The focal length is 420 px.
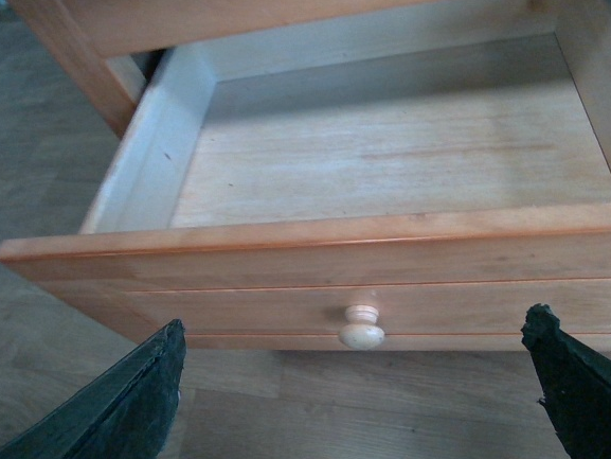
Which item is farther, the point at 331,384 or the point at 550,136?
the point at 331,384

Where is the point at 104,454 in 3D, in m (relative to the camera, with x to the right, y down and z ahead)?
(-0.033, 0.037, 0.069)

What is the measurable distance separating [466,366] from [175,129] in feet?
1.43

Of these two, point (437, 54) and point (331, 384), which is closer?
point (437, 54)

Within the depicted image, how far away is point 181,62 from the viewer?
39.0cm

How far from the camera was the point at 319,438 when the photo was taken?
0.52 m

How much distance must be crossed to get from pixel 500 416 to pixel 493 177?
0.32 metres

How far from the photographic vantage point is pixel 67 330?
0.71 metres

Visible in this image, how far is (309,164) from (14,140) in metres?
1.07

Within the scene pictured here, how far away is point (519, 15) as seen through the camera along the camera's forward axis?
0.37 meters

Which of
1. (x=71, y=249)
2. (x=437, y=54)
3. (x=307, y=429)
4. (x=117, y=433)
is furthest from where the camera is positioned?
(x=307, y=429)

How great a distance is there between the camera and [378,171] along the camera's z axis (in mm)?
338

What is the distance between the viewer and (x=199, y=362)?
0.61 meters

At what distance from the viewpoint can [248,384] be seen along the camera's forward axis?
1.893 ft

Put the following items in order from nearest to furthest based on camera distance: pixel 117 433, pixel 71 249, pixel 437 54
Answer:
pixel 117 433
pixel 71 249
pixel 437 54

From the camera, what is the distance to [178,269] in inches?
8.37

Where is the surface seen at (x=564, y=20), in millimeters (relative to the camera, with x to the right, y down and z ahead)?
(217, -175, 348)

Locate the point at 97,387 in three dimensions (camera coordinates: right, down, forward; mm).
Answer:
(-37, 28, 75)

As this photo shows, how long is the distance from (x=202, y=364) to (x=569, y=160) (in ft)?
1.71

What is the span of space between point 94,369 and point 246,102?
19.29 inches

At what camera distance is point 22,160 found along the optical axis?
1035 millimetres

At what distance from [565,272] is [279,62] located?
0.34 meters

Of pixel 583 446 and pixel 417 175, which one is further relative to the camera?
pixel 417 175
